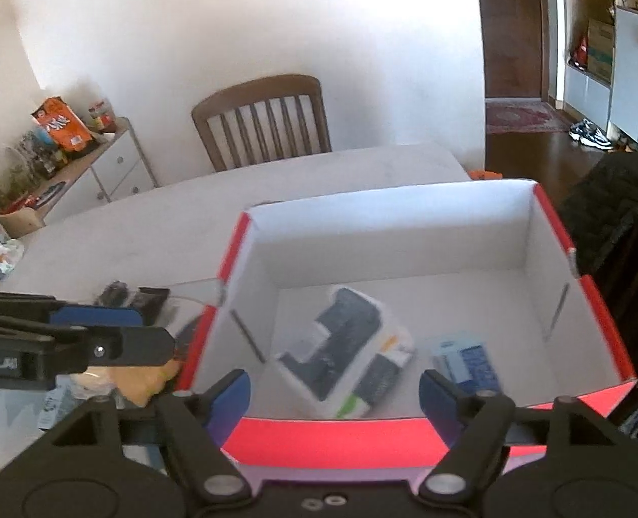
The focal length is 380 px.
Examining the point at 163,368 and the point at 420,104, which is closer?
the point at 163,368

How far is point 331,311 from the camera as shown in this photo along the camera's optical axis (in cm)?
29.7

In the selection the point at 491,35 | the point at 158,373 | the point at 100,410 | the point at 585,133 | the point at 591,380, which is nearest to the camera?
the point at 100,410

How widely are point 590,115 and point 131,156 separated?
280.0cm

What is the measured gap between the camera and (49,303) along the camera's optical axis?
0.183 metres

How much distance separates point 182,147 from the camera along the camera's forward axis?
52.72 inches

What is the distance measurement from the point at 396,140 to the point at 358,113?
0.559ft

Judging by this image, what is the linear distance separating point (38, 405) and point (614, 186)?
931 millimetres

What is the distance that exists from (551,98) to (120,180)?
301.9 centimetres

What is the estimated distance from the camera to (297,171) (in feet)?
2.082

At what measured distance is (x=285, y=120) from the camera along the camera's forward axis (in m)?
1.245

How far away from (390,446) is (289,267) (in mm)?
231

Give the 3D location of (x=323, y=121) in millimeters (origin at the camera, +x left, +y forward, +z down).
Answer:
(-12, 1185, -454)

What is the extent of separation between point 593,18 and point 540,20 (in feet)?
1.725

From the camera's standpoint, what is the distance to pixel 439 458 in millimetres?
228

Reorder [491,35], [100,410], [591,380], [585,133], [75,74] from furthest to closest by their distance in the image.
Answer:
[491,35] → [585,133] → [75,74] → [591,380] → [100,410]

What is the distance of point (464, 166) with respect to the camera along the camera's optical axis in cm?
135.2

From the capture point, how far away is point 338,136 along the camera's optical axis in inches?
51.27

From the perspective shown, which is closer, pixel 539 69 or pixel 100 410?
pixel 100 410

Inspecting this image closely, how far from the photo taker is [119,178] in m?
1.190

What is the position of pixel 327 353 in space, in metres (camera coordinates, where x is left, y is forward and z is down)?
(-0.006, 0.277, 0.071)

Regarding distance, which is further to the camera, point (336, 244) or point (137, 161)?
point (137, 161)

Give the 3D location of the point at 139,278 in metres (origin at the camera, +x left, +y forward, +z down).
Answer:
(0.266, 0.513, 0.025)
